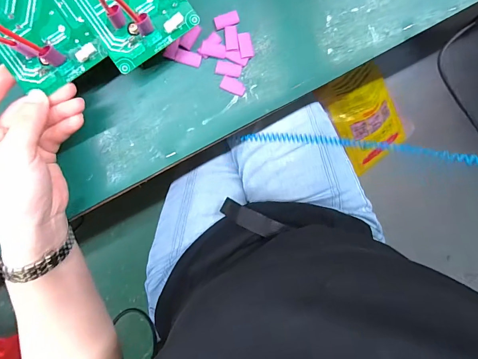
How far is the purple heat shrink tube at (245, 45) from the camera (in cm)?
31.0
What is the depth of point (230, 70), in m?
0.307
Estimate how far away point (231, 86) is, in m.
0.308
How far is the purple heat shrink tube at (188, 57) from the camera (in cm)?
30.7
